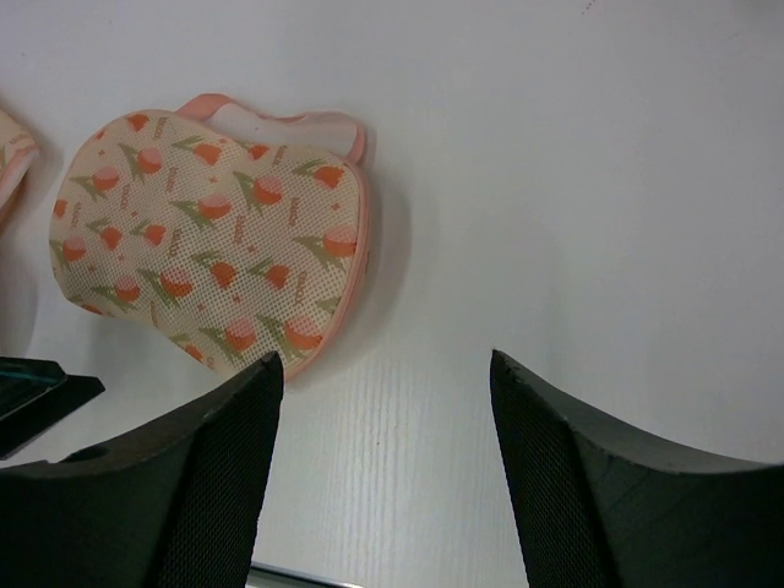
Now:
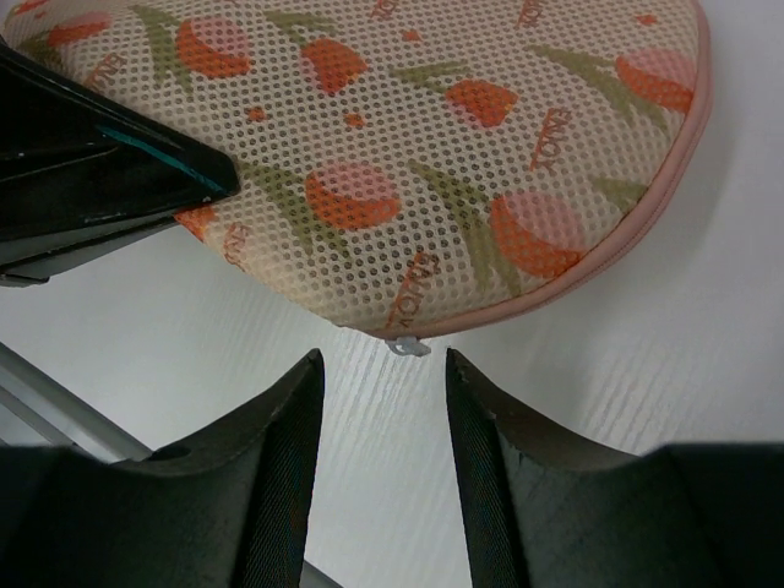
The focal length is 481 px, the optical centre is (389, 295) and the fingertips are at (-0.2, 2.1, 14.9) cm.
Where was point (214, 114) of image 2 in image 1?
[189, 312]
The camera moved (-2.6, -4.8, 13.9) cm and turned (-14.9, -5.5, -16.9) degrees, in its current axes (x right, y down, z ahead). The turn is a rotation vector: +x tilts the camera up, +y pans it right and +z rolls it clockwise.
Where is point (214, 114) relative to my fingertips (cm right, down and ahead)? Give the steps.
Match in image 1: (189, 312)
Lens distortion: small
Without the rotation = (189, 312) rotated by (14.9, 5.5, 16.9) degrees = (256, 135)
Disparity in x = 256 - 214 = 42 px
Pixels from centre = 256 - 389 = -133 px
Depth = (focal length * move right - pixels from centre * move ahead) / disparity = (481 * (-2.6) - (-133) * 13.9) / 42 = (-1250.6 - (-1848.7)) / 42 = 598.1 / 42 = 14.2 cm
Right of the camera = (x - centre x) * depth / focal length = (214 - 389) * 14.2 / 481 = -5.2 cm
Down from the camera = (y - centre y) * depth / focal length = (114 - 295) * 14.2 / 481 = -5.3 cm
From the fingertips = (right, down, depth) - fingertips = (-5.2, -5.3, 14.2) - (-0.2, 2.1, 14.9) = (-5.0, -7.4, -0.7) cm
Between the fingers? no
